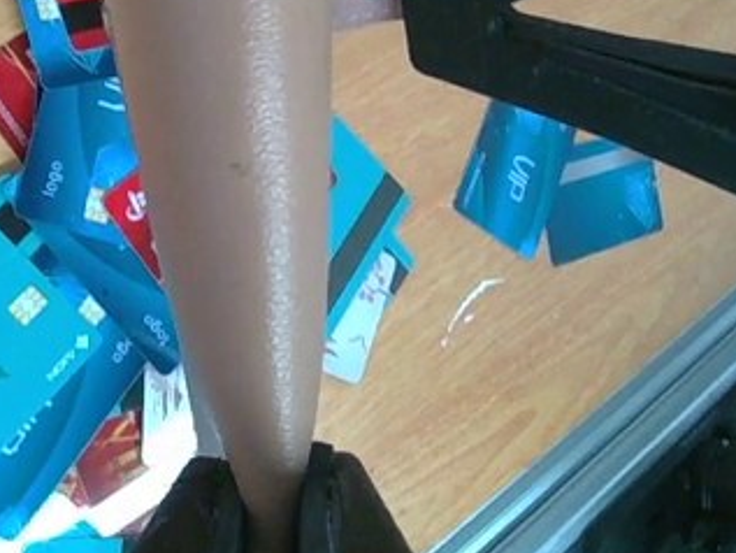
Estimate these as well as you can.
Input: Measure how far the card holder at (214,96) and the surface at (681,540) are from each other.
Output: About 46.3 cm.
Input: Give the 3D distance separating the surface at (333,521) and the surface at (572,319).
Output: Approximately 38.4 cm.
Input: For this photo, is the surface at (29,428) or the surface at (572,319) closer to the camera?
Output: The surface at (29,428) is nearer the lens.
Input: How far off is the card holder at (214,96) from whoever took this picture?
Output: Depth: 6.9 cm.
Input: Who is nearer to the camera, the surface at (8,54) or the surface at (365,45)?
Output: The surface at (8,54).
Input: distance from camera to the surface at (681,540)?
Output: About 47.8 cm from the camera.
